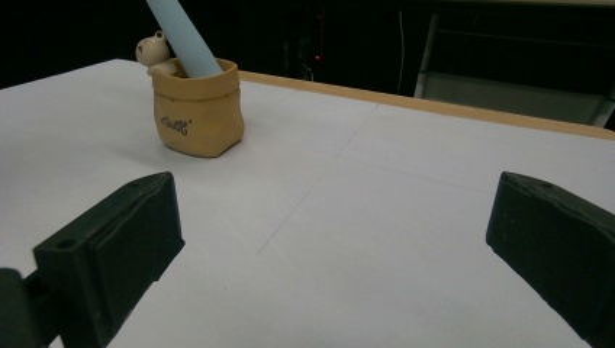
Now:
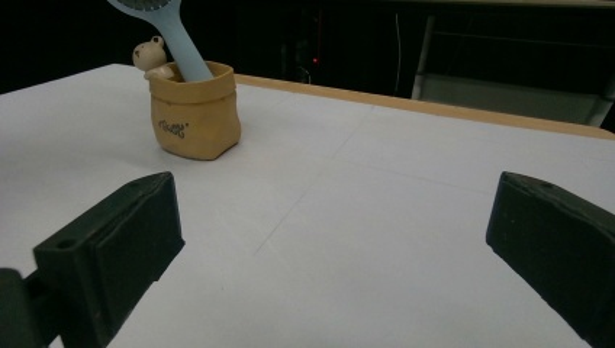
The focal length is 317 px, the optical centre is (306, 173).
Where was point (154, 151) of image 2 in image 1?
[156, 148]
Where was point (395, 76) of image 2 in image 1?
[398, 74]
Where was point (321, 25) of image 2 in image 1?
[324, 22]
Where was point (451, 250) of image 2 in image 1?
[457, 251]
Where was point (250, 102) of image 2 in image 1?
[252, 99]
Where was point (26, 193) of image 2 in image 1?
[28, 189]
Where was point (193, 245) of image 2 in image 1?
[195, 244]
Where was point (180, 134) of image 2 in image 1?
[183, 130]
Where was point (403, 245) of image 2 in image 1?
[409, 246]
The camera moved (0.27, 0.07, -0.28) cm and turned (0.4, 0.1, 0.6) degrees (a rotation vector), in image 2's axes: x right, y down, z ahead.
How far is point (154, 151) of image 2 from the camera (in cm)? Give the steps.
Match in image 1: (156, 148)
Lens distortion: small
Without the rotation = (156, 148) rotated by (-0.4, -0.1, -0.6) degrees = (155, 152)
Disparity in x = 155 - 154 = 1 px, too small to triangulate
Estimated depth ~ 31.8 cm
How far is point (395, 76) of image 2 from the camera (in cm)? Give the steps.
Match in image 1: (398, 74)
Lens distortion: small
Without the rotation = (398, 74) rotated by (-0.4, -0.1, -0.6) degrees = (396, 76)
Disparity in x = 396 - 395 = 1 px, too small to triangulate
Estimated depth ~ 167.2 cm
